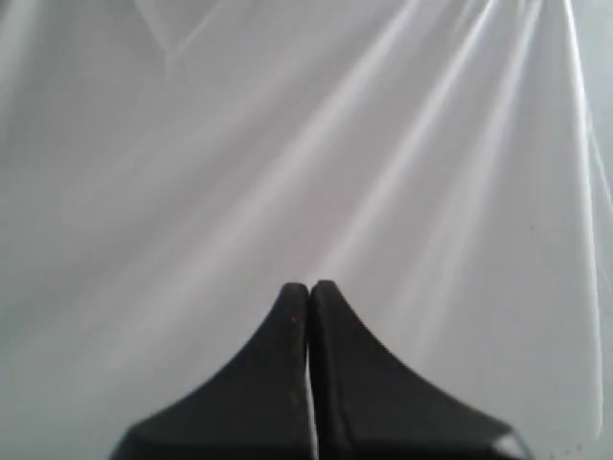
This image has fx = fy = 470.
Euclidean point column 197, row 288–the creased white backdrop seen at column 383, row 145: 32.9 cm
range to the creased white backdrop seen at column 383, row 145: 67.1 cm
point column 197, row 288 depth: 65.3 cm
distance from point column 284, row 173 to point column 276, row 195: 3.3 cm
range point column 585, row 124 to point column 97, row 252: 73.4 cm
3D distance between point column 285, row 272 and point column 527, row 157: 38.6 cm
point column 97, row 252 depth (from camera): 64.3 cm
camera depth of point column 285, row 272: 65.9 cm
